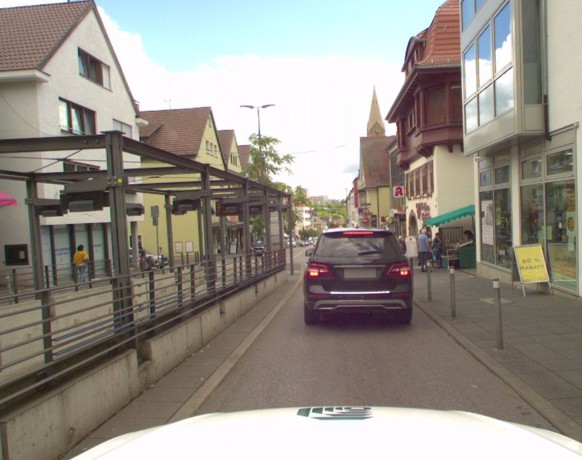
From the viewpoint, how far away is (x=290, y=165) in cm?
2480

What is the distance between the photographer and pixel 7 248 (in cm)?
1937

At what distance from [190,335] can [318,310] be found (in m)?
2.62

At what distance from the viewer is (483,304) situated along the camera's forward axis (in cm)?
917

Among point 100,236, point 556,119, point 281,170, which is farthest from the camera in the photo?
point 281,170

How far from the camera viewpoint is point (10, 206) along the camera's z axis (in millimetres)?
15580

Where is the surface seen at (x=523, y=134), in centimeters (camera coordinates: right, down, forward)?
(522, -210, 971)

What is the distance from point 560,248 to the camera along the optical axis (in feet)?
32.6

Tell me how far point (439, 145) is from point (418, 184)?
4851 mm

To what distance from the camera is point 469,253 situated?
59.3 feet

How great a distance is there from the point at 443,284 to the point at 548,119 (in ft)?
18.7

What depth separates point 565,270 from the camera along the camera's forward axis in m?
9.77

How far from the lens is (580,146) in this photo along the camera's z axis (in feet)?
27.2

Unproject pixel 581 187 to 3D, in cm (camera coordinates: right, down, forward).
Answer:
(563, -81, 832)

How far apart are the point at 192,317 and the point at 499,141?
8441 millimetres

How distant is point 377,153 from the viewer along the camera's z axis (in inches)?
2325

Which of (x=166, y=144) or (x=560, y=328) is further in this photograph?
(x=166, y=144)

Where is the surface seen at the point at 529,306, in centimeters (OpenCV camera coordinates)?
(462, 146, 833)

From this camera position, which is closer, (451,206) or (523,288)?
(523,288)

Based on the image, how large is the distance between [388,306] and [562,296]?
4.48 metres

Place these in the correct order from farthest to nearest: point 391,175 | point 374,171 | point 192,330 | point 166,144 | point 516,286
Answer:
point 374,171, point 391,175, point 166,144, point 516,286, point 192,330

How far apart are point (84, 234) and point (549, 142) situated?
2007cm

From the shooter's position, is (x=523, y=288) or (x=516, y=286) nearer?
(x=523, y=288)
